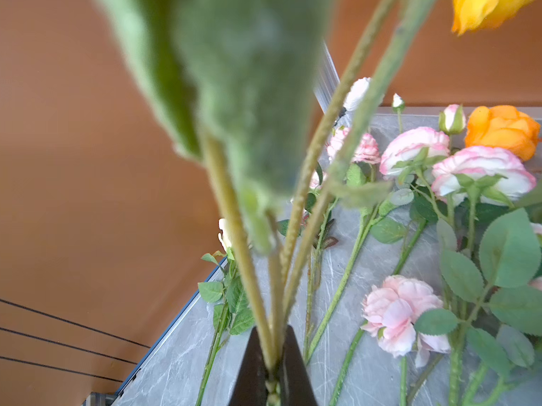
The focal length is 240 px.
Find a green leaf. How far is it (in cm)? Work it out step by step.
Location: (524, 308)
Endpoints: (518, 329), (537, 289)
Apparent size = √((537 − 518)² + (329 − 289)²) = 44 px
Real size ≈ 2.8 cm
Depth = focal length × real size ÷ apparent size = 240 × 2.8 ÷ 44 = 15.3 cm
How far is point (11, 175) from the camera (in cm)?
29.8
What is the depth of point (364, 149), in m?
0.319
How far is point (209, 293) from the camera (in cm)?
39.8
